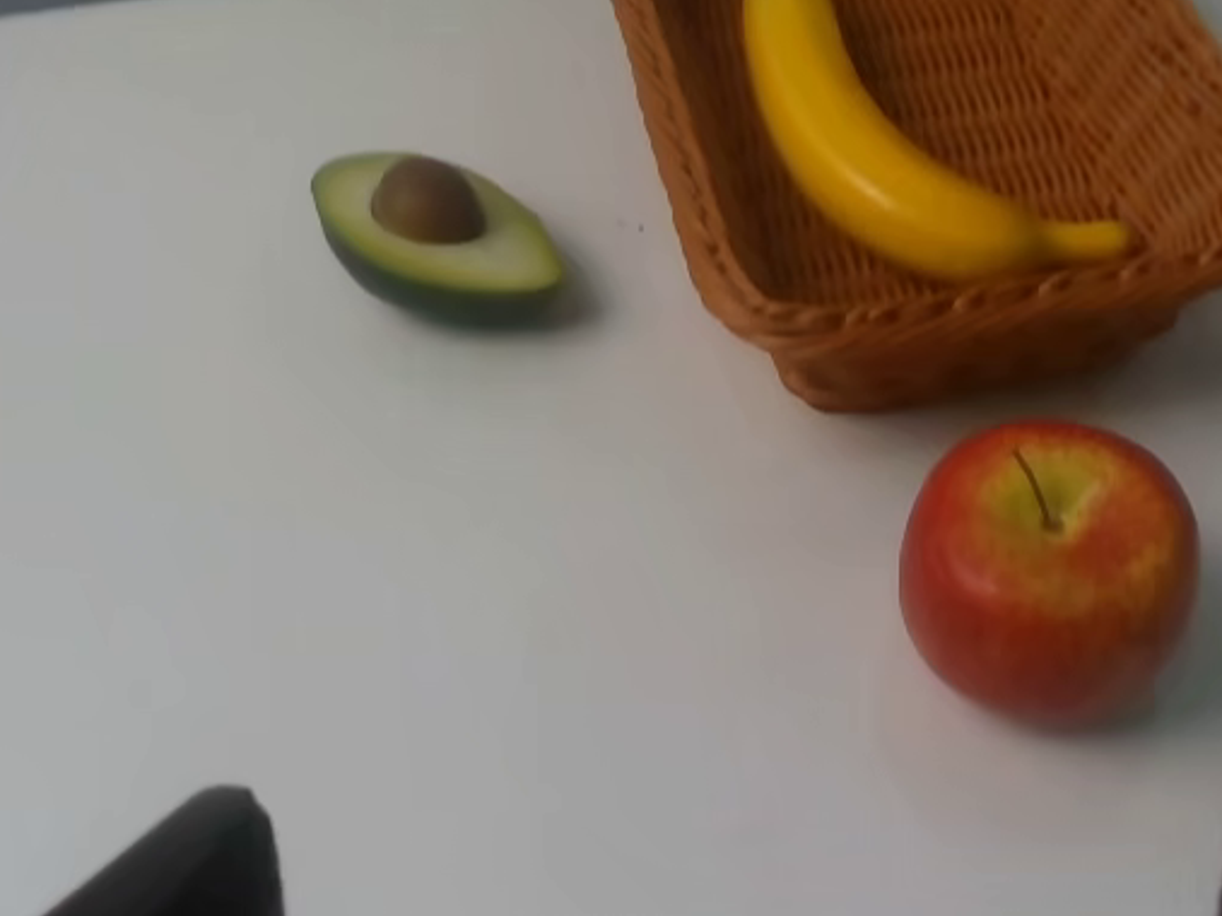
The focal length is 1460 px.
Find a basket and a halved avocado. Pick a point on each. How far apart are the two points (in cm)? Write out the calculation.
Basket: at (1020, 34), depth ≈ 59.1 cm
Halved avocado: at (427, 232), depth ≈ 49.5 cm
Difference in the image plane ≈ 24.0 cm
Depth difference = 59.1 - 49.5 = 9.6 cm
Total distance = √(difference in the image plane² + depth difference²) = √(24.0² + 9.6²) = 25.8 cm
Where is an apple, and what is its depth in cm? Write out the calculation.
Position in the image: (1054, 541)
Edges: (997, 710), (1099, 430)
Apparent size = √((1099 - 997)² + (710 - 430)²) = 298 px
Actual size ≈ 8.1 cm
Distance from the camera = focal length · actual size / apparent size = 1460 · 8.1 / 298 = 39.7 cm
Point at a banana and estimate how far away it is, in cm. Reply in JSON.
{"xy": [880, 191], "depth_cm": 48.8}
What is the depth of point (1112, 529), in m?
0.379
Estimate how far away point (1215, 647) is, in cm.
43.9
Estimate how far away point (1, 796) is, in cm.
40.7
